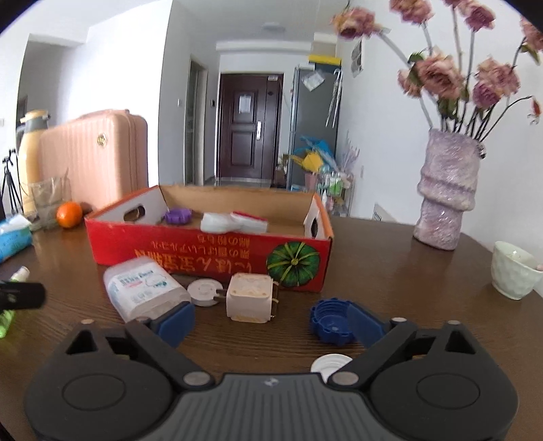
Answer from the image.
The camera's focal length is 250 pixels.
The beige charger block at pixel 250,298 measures 0.043 m across.
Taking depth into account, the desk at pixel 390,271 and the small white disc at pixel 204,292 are 0.269 m apart.
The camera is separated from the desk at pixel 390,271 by 0.355 m.
